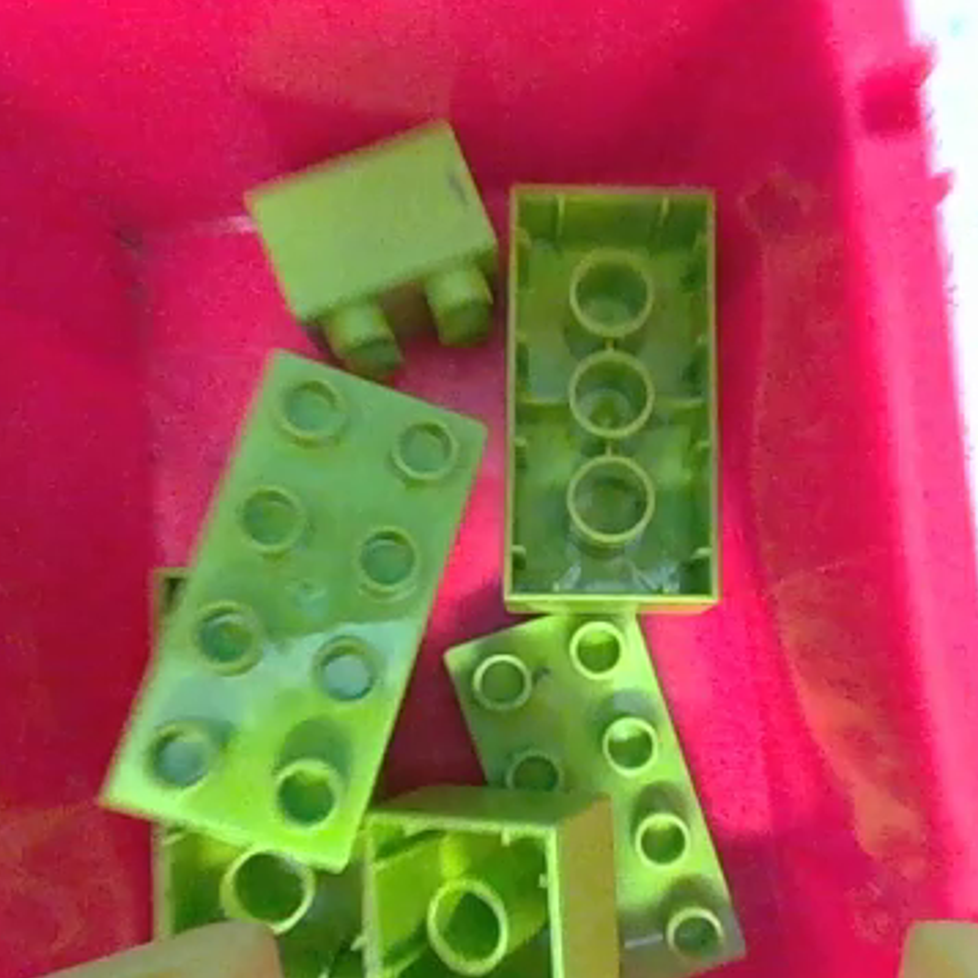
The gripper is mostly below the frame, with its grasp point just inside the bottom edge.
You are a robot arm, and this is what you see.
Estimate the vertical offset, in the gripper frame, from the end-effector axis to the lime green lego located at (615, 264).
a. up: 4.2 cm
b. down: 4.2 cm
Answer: a
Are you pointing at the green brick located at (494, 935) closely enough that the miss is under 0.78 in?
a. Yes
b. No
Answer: b
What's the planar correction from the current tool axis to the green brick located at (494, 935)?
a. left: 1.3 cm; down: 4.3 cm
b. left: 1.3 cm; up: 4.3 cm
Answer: a
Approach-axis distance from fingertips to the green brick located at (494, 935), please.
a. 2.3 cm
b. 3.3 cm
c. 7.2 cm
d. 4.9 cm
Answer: d
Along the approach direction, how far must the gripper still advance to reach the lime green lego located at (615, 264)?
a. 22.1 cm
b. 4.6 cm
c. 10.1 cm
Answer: c
